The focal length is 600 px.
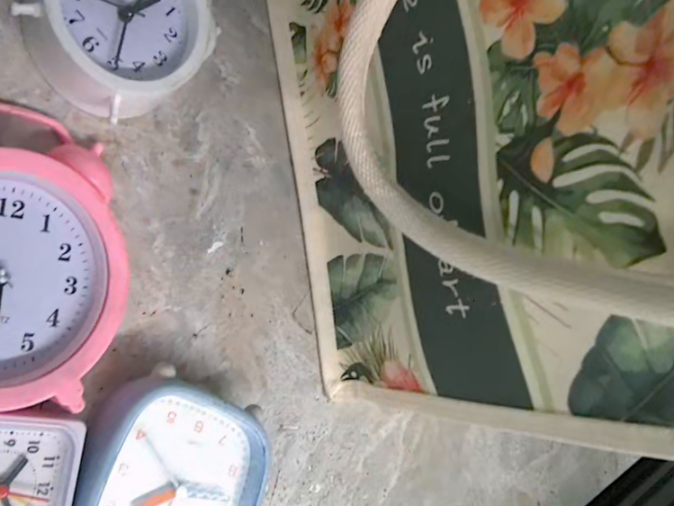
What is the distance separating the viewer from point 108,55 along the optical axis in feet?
0.97

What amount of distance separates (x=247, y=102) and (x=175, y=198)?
0.256 feet

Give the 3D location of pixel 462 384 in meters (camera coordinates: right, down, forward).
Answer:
(0.064, 0.063, 0.321)

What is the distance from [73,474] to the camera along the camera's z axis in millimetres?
278

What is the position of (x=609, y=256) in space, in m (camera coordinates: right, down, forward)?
(0.105, 0.001, 0.238)

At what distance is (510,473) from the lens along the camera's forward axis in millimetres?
509

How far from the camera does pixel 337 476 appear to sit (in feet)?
1.33

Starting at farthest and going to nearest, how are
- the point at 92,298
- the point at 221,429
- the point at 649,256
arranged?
the point at 221,429, the point at 92,298, the point at 649,256

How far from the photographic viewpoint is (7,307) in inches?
10.47

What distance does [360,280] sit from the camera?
1.197 feet

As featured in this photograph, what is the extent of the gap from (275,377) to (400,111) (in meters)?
0.17

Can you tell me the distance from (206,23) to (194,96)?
51 mm

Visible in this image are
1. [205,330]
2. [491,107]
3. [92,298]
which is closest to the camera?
[491,107]

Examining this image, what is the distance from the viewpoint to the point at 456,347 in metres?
0.32

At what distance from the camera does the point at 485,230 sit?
0.919ft

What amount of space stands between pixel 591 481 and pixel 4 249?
0.53m

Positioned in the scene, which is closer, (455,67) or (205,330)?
(455,67)

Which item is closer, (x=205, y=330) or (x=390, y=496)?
(x=205, y=330)

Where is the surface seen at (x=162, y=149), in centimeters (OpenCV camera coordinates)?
(-10.1, -5.6, 34.1)

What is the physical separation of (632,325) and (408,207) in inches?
3.99

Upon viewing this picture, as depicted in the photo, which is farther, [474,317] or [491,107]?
[474,317]

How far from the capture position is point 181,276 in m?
0.34

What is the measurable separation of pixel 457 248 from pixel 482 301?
5.1 cm
